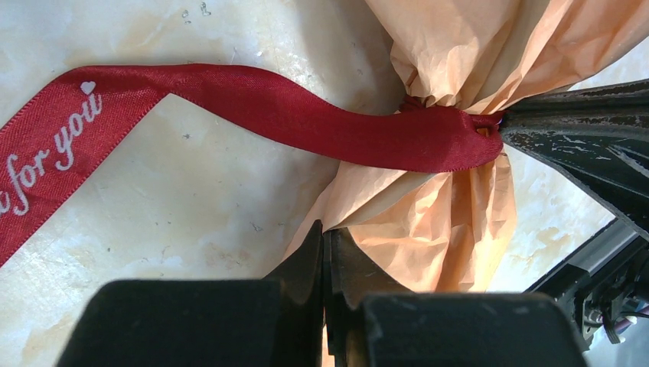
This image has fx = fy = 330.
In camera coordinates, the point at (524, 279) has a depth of 11 in.
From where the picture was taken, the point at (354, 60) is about 6 in away.
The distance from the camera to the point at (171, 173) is 5 in.
